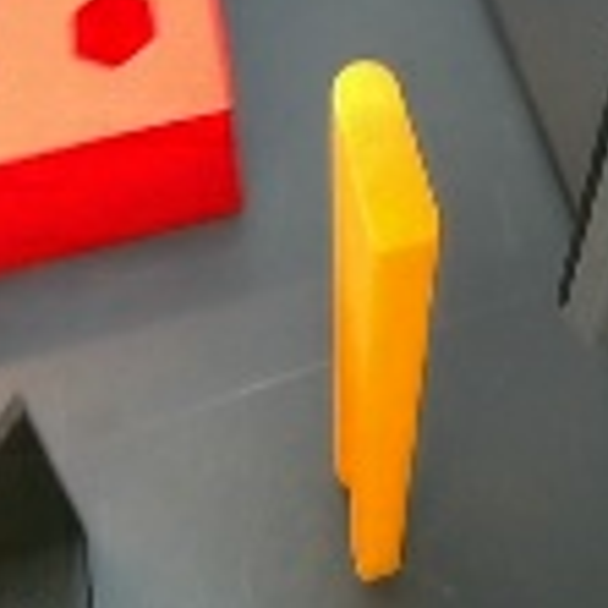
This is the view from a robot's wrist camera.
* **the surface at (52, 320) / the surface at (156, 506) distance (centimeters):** 7.7
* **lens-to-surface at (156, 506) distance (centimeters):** 31.4
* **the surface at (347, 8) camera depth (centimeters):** 41.3
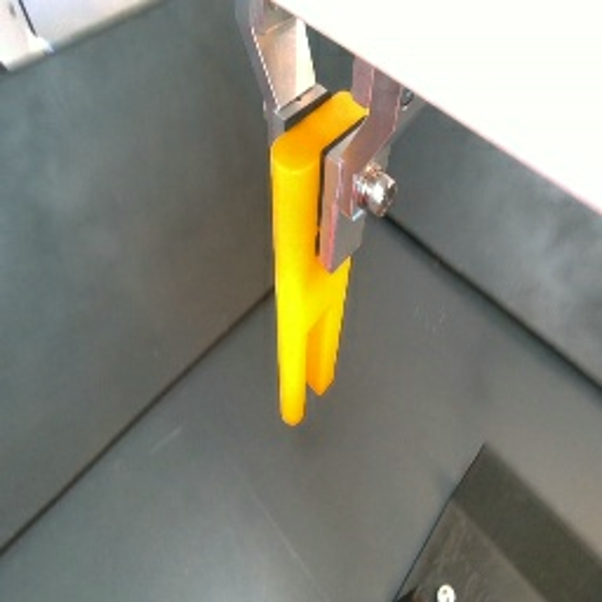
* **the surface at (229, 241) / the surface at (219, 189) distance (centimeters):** 3.6
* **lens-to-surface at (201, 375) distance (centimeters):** 33.0
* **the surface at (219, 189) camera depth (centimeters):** 33.4
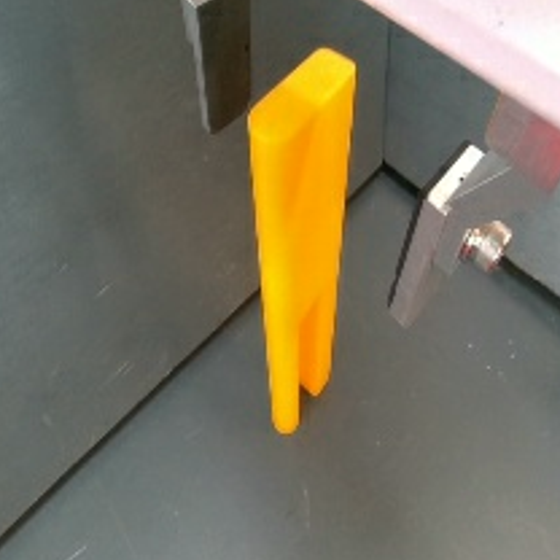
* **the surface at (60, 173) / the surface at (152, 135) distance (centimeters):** 5.0
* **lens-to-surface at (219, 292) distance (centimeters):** 25.8
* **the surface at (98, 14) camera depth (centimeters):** 22.1
